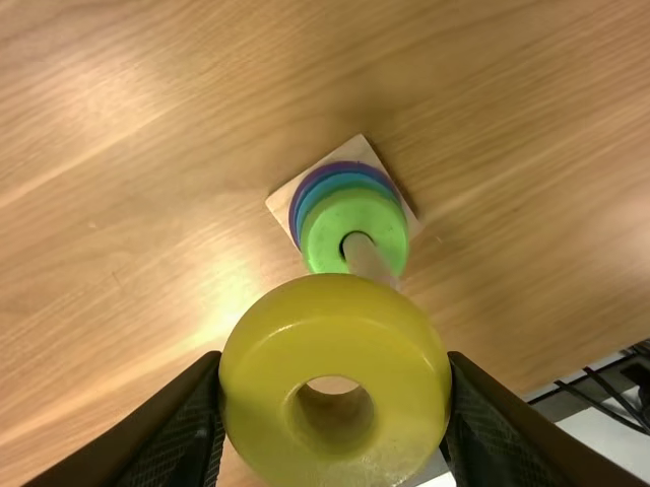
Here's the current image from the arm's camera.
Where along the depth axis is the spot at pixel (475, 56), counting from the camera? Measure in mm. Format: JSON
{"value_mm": 285}
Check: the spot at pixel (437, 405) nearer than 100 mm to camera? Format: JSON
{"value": true}
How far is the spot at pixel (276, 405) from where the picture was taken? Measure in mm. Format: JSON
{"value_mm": 77}
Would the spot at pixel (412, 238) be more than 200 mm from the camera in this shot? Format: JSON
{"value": true}
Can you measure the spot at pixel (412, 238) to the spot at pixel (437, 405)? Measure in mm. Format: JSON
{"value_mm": 242}
